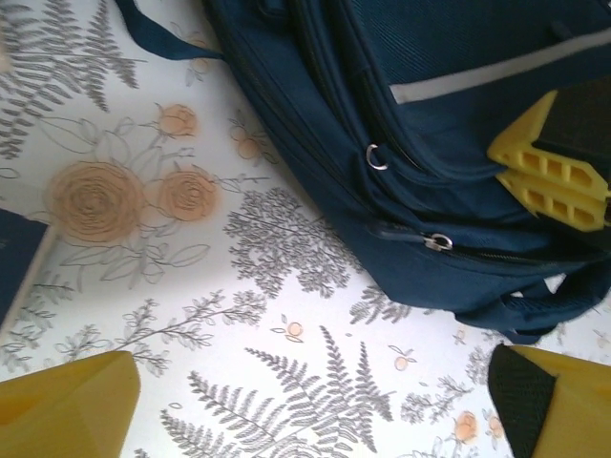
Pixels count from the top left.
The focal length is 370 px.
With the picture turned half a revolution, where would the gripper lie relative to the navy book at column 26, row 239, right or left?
left
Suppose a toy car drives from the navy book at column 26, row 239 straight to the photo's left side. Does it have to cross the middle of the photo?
no
